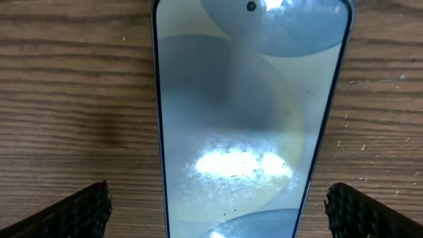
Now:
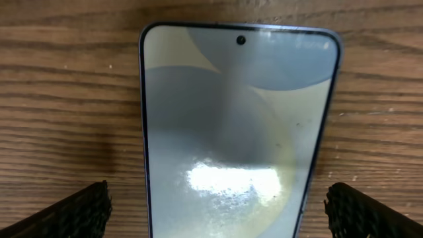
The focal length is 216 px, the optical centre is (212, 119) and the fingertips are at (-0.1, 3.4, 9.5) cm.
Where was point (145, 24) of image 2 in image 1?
out of view
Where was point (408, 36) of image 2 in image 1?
out of view
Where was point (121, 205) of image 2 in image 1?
[137, 174]
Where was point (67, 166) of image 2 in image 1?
[86, 138]
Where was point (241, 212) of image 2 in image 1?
[251, 179]
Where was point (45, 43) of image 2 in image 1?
[62, 16]
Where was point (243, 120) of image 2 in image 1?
[253, 88]
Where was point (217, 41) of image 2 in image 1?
[228, 8]
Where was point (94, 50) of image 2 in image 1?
[108, 22]
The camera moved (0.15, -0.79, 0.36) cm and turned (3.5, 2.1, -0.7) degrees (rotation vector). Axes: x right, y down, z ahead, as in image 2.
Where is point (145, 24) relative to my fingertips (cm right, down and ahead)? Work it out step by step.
Match in image 1: out of view, so can't triangulate
Estimated depth ~ 8.5 cm
Right of the camera = (x - centre x) * depth / focal length = (145 - 212) * 8.5 / 216 = -2.6 cm
Down from the camera = (y - centre y) * depth / focal length = (24 - 119) * 8.5 / 216 = -3.7 cm
Offset = (right, down, depth) - fingertips = (-2.6, -3.7, 8.5) - (-0.1, 3.4, 9.5) = (-2.5, -7.1, -1.0) cm
Between the fingers? no
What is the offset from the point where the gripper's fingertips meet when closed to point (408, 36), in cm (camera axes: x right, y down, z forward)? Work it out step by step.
Match in image 1: out of view, so can't triangulate
Estimated depth ~ 8.5 cm
Right of the camera ~ 7.9 cm
Down from the camera ~ -3.3 cm
Offset = (right, down, depth) - fingertips = (7.9, -3.3, 8.5) - (-0.1, 3.4, 9.5) = (8.0, -6.7, -1.0) cm
Between the fingers? no
